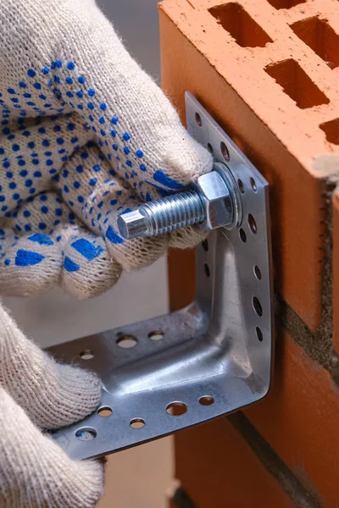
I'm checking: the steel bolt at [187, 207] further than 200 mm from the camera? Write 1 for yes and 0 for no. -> 1
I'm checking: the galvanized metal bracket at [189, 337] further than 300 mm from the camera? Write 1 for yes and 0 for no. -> 1
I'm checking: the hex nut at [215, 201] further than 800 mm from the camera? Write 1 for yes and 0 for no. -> 0
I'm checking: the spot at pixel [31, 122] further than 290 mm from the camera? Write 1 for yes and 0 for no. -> 1
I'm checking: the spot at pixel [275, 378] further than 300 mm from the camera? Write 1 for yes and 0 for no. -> 1
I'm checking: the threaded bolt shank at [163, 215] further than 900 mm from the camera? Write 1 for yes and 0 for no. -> 0
